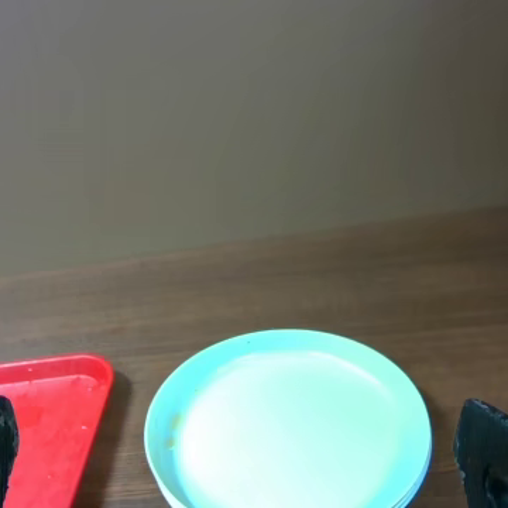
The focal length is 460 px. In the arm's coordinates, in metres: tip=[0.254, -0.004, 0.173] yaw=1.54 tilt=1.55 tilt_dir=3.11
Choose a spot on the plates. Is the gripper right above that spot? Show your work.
Plates: pixel (297, 388)
Going straight down, the gripper lands: below the image
Offset right in the image ≈ 0.019 m
Offset up in the image ≈ 0.201 m
Image right, in the arm's axes = (cos(yaw), sin(yaw)) = (cos(1.54), sin(1.54)) = (0.031, 1.000)
Image up, in the arm's axes = (-sin(yaw), cos(yaw)) = (-1.000, 0.031)
Move = offset right · image right + offset up · image up = 0.019 · (0.031, 1.000) + 0.201 · (-1.000, 0.031) = (-0.200, 0.025) m
New position = tip + move = (0.254, -0.004) + (-0.200, 0.025) = (0.054, 0.021) m
Length of the move = √((-0.200)² + 0.025²) = 0.202 m
Lined up (within 0.02 m)? 0.202 ≥ 0.02, so no
